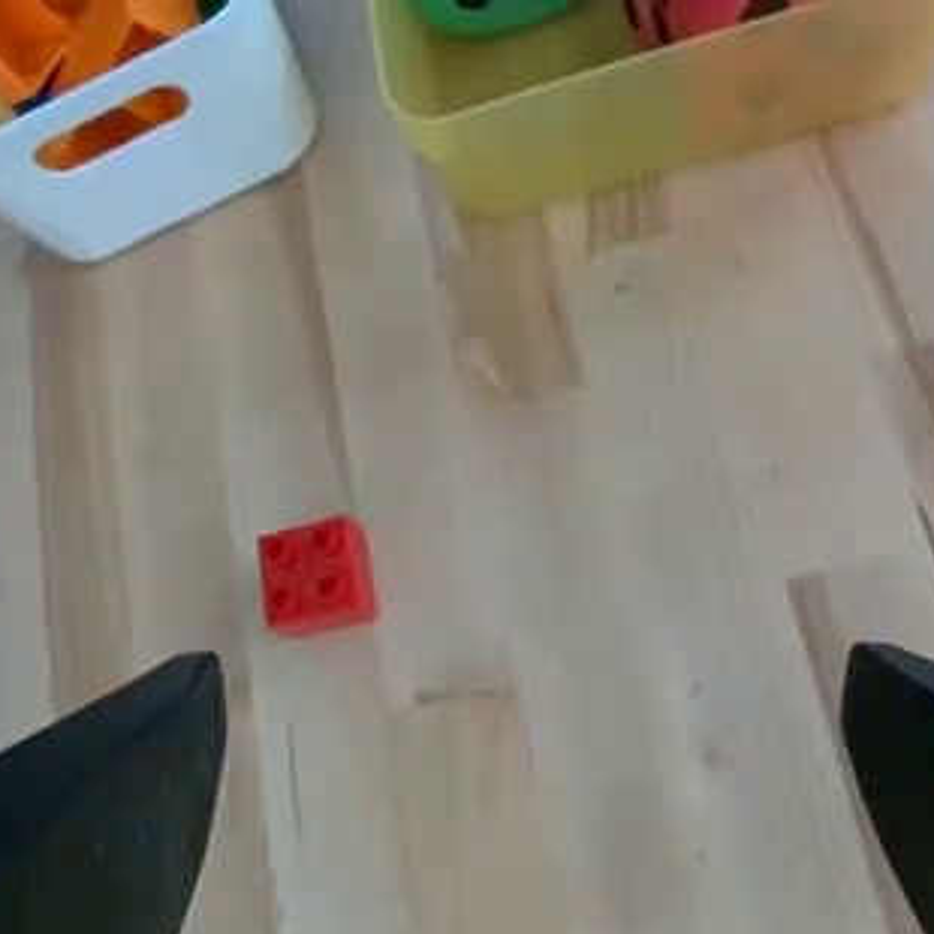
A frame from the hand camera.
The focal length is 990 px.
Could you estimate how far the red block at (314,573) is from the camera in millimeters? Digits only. 319
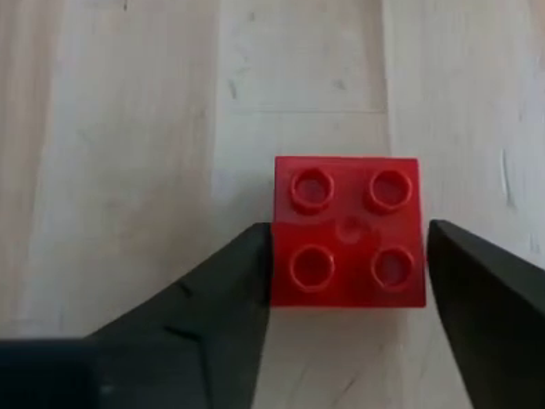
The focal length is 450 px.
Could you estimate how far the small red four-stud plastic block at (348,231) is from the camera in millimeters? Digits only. 90
